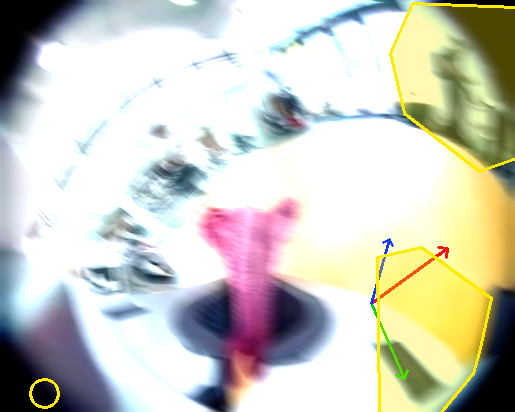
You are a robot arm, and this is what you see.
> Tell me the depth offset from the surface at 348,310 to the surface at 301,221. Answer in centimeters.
Around 15.6cm
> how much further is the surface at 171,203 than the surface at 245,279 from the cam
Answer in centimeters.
Around 118.6cm
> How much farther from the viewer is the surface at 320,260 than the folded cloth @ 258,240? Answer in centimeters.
Around 5.2cm
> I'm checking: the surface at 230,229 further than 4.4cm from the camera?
Yes
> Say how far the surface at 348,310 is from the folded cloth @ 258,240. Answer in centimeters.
Around 6.9cm
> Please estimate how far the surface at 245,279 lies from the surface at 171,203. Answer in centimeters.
Around 154.1cm
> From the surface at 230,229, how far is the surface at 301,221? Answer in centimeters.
Around 14.9cm
